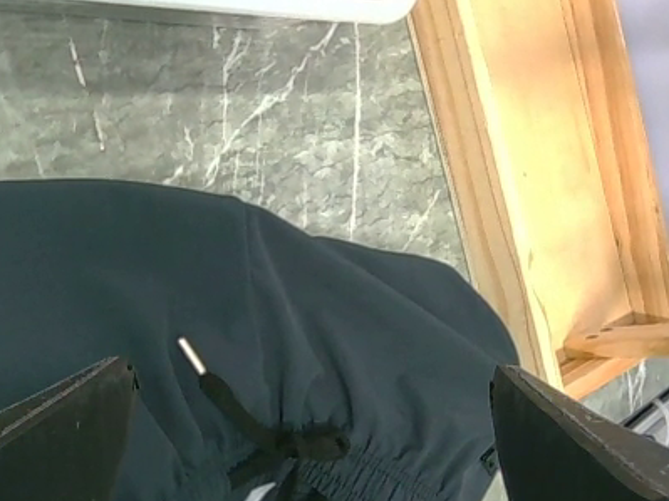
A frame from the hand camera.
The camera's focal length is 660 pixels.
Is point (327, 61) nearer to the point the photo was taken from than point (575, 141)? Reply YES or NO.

YES

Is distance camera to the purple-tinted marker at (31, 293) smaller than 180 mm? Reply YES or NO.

Not in this picture

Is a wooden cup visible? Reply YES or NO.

NO

